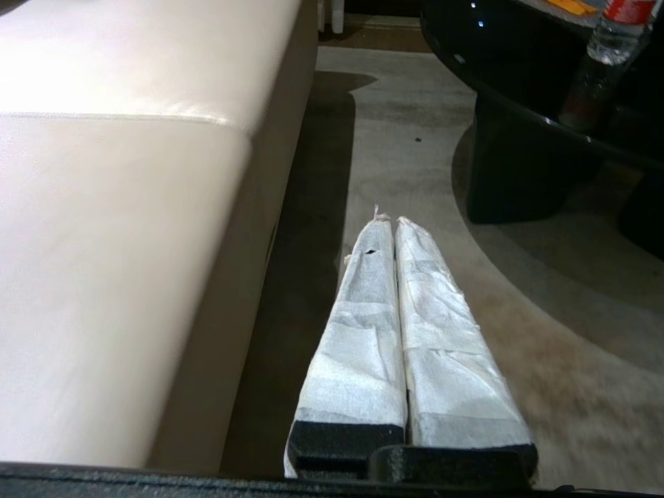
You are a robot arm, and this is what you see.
Operator: Quick check: how far is the surface at (x=419, y=42) from the sofa at (x=79, y=207) (cm)? Return JSON.
Robot: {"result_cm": 163.5}
Operator: Is the sofa at (x=79, y=207) further away from the camera than the surface at (x=419, y=42)? Return JSON.
Robot: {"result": false}
Operator: Figure out whether the surface at (x=436, y=224) or the surface at (x=156, y=404) is nearer the camera. Return JSON.
Robot: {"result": "surface at (x=156, y=404)"}
Operator: I'd like to know the distance between the surface at (x=128, y=91) and the surface at (x=230, y=89). Measure in cm. Return JSON.
Robot: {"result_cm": 13.8}
